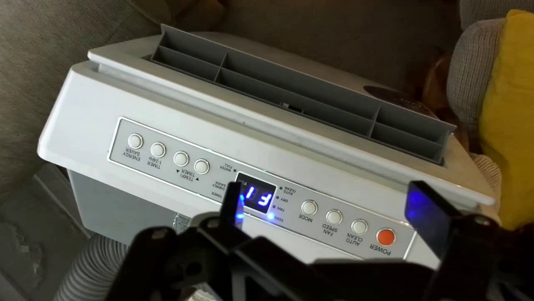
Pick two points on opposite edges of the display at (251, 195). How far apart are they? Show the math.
Actual span ≈ 3.0 cm
Edges: (247, 207), (258, 179)
Span in the image = √((258 − 247)² + (207 − 179)²) = 30 px
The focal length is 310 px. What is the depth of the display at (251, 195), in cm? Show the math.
Distance = focal length × actual span ÷ span in the image = 310 × 3.0 ÷ 30 = 31.0 cm
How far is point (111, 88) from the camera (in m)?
0.313
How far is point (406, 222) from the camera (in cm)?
29.1
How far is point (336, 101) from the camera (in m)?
0.356
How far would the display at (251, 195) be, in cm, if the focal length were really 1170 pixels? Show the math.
Distance = focal length × actual span ÷ span in the image = 1170 × 3.0 ÷ 30 = 117.0 cm
